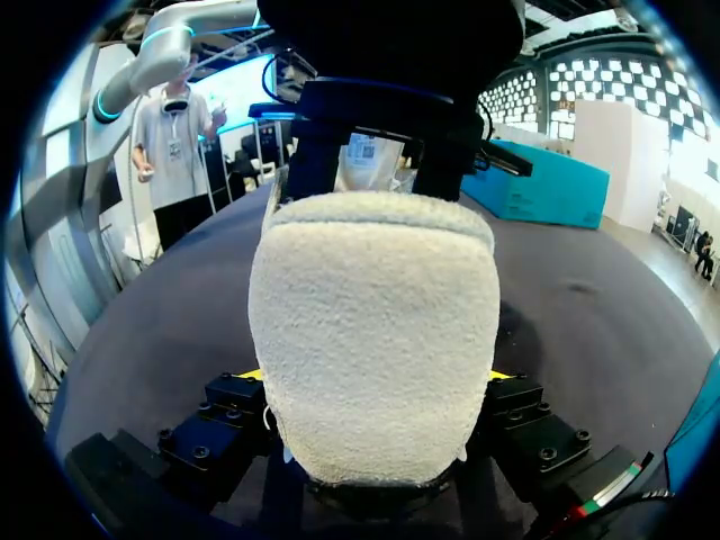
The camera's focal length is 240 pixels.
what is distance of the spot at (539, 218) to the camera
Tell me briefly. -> About 355 millimeters.
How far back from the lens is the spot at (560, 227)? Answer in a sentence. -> It's 346 millimeters away.
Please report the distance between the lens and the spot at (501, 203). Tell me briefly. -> Looks like 356 millimeters.
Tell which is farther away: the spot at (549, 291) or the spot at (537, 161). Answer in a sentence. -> I'd go with the spot at (537, 161).
